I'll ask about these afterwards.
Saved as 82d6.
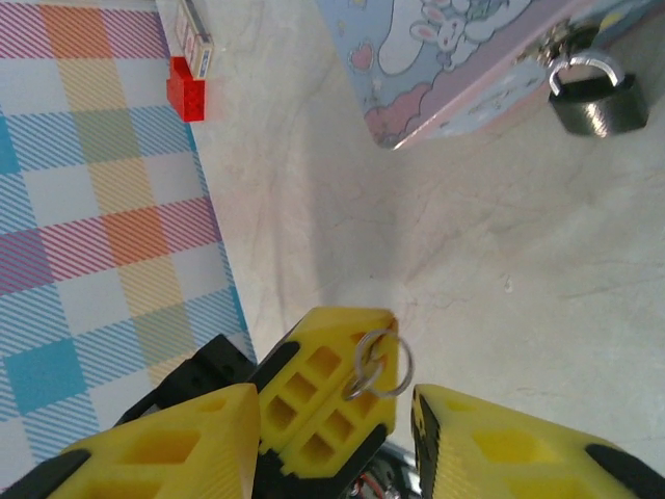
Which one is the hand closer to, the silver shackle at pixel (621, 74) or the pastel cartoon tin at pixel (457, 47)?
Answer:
The pastel cartoon tin.
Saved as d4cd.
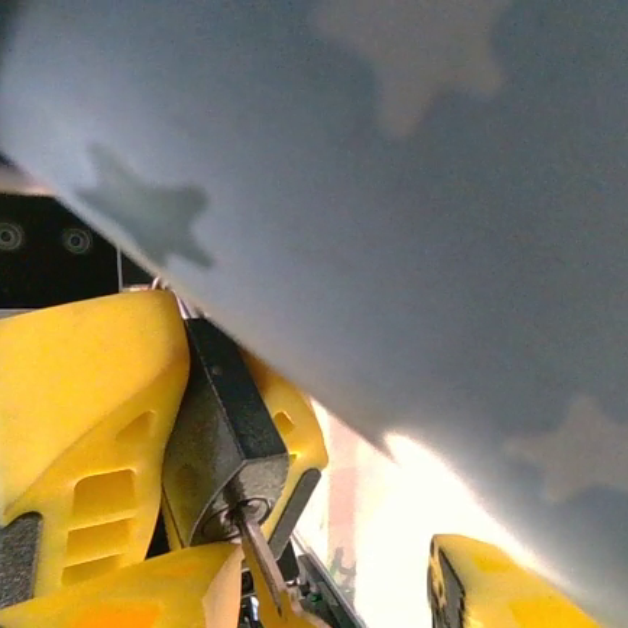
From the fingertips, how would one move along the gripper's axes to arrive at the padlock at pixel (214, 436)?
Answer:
Left by 0.6 inches, up by 1.0 inches and back by 0.0 inches.
